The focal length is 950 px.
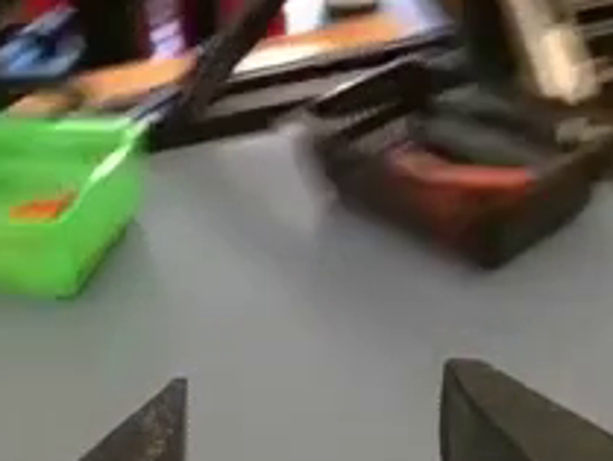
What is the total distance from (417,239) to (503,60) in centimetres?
19.9

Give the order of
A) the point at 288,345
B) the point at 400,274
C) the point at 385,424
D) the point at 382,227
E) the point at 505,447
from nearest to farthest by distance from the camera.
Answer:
the point at 505,447 < the point at 385,424 < the point at 288,345 < the point at 400,274 < the point at 382,227

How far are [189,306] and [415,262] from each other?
0.120m

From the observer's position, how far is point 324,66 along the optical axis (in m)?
0.707

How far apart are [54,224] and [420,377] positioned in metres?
0.194

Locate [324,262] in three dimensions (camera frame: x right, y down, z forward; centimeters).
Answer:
(0.8, 1.7, 51.2)

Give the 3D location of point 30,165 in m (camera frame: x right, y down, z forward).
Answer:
(-0.172, -0.040, 0.575)

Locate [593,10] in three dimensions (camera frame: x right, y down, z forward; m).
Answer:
(0.211, -0.163, 0.733)

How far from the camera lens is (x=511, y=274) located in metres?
0.492

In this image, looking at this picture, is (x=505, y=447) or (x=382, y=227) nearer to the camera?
(x=505, y=447)

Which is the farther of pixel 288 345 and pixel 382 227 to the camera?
pixel 382 227

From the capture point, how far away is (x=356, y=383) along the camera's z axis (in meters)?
0.427

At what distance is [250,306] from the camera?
1.582 ft

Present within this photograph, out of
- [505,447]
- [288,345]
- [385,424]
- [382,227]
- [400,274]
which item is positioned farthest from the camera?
[382,227]

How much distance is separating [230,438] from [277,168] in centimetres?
24.6

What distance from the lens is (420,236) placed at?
51.4cm

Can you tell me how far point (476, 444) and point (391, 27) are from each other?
29.47 inches

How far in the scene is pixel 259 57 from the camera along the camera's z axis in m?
0.751

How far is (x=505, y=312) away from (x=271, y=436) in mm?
134

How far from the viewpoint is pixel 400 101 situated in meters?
0.606

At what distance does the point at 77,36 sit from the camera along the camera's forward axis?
960 millimetres

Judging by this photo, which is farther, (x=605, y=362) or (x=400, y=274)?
(x=400, y=274)

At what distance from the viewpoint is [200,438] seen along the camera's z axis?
402 millimetres
